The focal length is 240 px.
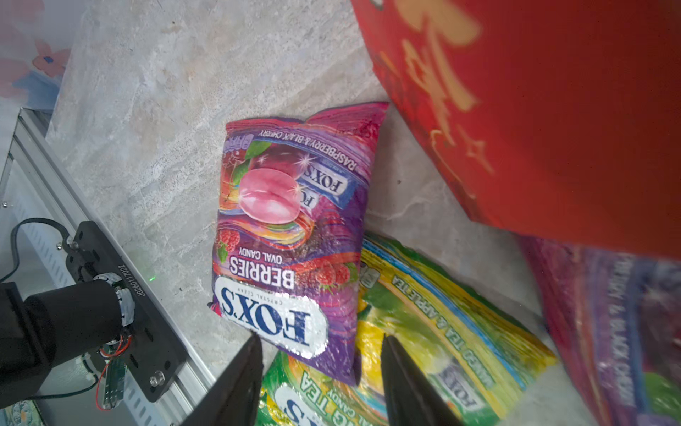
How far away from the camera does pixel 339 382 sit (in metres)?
0.145

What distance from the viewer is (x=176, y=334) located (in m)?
0.240

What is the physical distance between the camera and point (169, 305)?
9.51 inches

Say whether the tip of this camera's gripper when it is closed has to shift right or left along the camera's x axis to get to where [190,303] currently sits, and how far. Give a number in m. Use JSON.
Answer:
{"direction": "left", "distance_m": 0.126}

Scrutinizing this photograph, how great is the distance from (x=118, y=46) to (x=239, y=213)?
0.252 meters

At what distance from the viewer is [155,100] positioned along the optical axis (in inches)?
9.33

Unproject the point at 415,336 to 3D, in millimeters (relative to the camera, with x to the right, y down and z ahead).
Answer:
(51, 63, 130)

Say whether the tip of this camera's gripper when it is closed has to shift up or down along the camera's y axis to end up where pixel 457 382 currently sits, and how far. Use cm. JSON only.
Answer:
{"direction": "down", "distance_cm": 3.2}

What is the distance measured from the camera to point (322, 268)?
0.137m

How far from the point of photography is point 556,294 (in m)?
0.107

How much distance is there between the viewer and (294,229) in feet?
0.460

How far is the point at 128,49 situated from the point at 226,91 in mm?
144

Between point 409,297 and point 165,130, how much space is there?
25.5cm

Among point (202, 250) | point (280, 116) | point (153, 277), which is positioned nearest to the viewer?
point (280, 116)

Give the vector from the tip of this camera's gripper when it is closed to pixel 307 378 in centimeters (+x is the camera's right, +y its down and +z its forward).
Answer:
(-0.8, 5.1, 6.3)

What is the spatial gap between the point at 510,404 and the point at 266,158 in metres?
0.183

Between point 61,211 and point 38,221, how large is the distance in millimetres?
47

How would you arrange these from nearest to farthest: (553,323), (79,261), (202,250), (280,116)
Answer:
(553,323) → (280,116) → (202,250) → (79,261)

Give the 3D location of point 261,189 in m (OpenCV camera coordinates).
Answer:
(-0.039, -0.014, 0.153)

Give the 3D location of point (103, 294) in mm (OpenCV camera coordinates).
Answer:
(-214, 75, 233)

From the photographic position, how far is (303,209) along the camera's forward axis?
13.9 cm

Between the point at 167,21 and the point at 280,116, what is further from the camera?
the point at 167,21

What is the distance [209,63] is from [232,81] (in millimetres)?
31

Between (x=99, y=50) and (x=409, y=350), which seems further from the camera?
(x=99, y=50)

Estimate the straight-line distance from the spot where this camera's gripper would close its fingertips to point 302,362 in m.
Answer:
0.063

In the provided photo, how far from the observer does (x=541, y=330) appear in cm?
13.1
